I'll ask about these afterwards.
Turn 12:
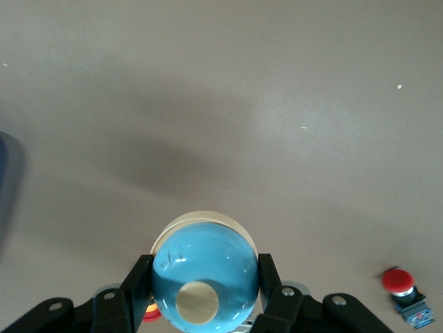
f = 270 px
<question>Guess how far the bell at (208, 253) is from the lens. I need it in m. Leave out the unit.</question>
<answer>0.131</answer>
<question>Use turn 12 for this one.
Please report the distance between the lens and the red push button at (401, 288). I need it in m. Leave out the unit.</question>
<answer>0.358</answer>
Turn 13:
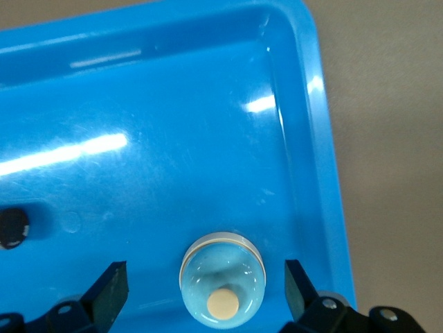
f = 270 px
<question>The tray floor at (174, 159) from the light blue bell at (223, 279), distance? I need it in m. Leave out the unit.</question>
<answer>0.092</answer>
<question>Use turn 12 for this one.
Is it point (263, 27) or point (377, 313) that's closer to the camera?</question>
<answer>point (263, 27)</answer>
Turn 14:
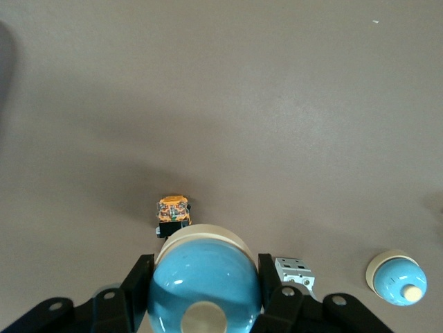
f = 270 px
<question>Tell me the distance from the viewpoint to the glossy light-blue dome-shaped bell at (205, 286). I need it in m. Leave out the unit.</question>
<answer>0.124</answer>
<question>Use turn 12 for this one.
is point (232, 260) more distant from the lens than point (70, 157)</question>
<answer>no</answer>
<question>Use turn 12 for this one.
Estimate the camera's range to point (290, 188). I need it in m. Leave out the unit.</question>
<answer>0.370</answer>
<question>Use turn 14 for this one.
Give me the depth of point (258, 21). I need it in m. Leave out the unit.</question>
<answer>0.289</answer>
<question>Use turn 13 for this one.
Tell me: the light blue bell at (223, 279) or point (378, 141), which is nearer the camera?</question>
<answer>light blue bell at (223, 279)</answer>
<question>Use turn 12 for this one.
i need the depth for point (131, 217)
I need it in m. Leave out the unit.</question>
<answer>0.389</answer>
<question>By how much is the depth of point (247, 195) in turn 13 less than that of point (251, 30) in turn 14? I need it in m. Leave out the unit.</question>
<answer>0.085</answer>
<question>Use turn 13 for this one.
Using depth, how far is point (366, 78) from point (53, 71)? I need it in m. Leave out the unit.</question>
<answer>0.231</answer>
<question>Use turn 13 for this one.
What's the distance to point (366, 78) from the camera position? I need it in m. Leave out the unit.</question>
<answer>0.199</answer>
